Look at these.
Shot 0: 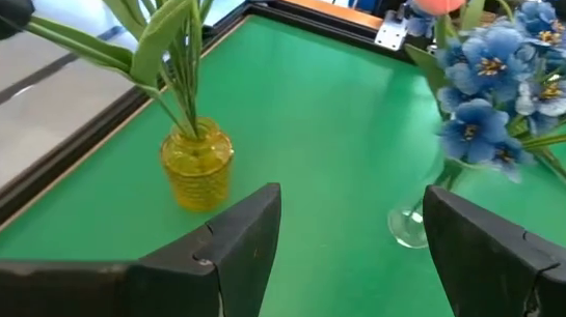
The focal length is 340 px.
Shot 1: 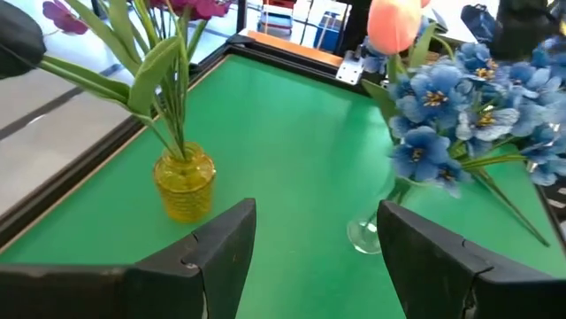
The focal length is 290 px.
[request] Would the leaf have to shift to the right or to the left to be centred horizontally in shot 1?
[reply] right
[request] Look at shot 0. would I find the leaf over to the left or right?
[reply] left
